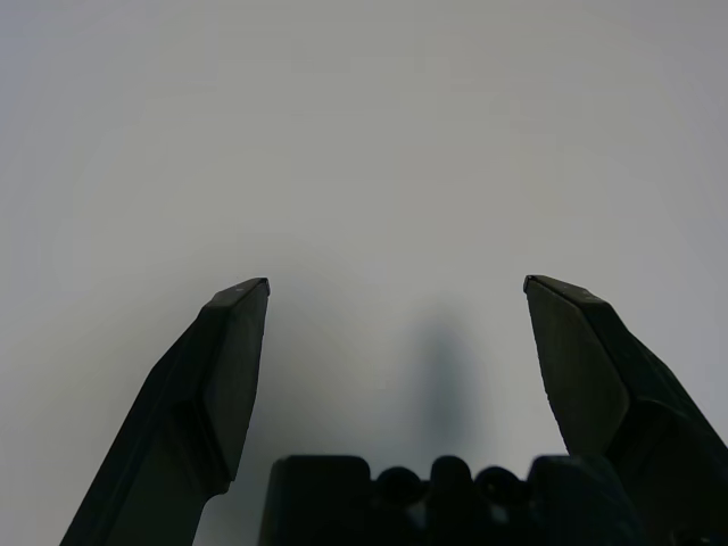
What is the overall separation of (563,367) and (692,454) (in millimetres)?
33

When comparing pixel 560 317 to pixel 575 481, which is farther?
pixel 560 317

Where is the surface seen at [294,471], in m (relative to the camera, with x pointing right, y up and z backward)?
(-0.009, -0.026, -0.060)

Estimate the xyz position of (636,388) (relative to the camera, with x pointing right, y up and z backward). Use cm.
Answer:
(4.6, -1.9, -7.6)

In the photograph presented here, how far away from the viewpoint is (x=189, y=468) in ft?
0.263

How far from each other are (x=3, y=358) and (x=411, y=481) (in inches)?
6.13

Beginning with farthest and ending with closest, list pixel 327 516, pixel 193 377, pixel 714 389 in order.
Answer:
pixel 714 389, pixel 193 377, pixel 327 516

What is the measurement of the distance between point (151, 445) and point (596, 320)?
8.6 cm

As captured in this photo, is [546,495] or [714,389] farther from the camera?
[714,389]

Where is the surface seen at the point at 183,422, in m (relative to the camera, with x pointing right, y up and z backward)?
(-0.031, -0.025, -0.077)

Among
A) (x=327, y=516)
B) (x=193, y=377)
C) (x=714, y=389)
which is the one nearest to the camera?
(x=327, y=516)

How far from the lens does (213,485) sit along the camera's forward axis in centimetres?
8.7

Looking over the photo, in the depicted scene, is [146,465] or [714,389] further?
[714,389]

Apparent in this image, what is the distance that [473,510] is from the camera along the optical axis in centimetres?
5.5

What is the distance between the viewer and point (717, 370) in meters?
0.179

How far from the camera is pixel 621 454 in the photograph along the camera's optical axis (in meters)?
0.081

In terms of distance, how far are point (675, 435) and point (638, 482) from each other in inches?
0.53

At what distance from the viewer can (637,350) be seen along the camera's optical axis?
8.4cm

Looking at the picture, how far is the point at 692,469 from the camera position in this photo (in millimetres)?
69

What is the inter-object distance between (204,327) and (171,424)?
0.022 metres

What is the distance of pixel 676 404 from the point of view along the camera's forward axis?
7.4 centimetres

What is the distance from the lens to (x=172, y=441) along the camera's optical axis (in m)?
0.075

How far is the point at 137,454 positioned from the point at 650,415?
82mm
